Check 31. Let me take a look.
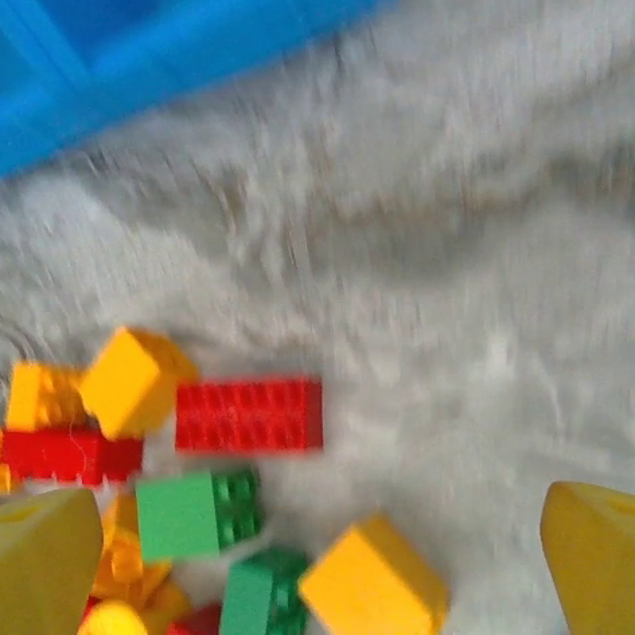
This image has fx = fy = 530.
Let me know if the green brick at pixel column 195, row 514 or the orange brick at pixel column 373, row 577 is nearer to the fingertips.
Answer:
The orange brick — that one's closer.
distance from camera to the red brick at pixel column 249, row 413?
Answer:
It's roughly 8.6 inches from the lens.
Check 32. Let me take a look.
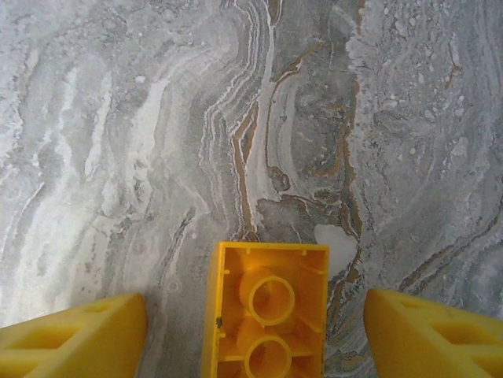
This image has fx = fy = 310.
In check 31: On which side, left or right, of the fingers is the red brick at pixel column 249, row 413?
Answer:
Left for the red brick at pixel column 249, row 413.
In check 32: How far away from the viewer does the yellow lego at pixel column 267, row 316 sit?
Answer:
3.3 inches from the camera.
